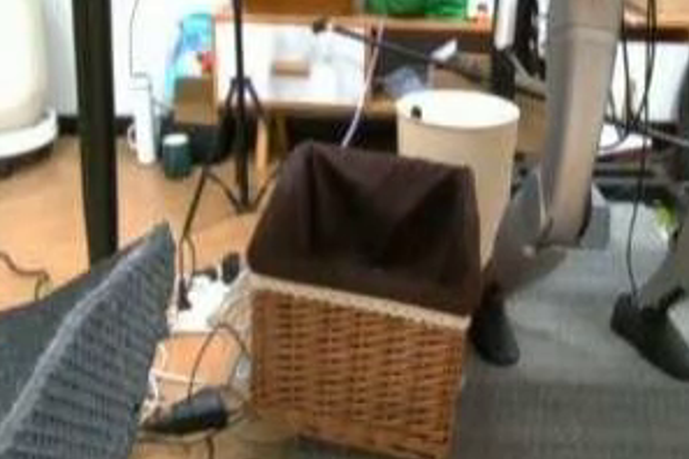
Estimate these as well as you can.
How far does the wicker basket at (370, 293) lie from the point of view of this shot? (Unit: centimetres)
101.3
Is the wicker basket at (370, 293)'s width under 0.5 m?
Yes
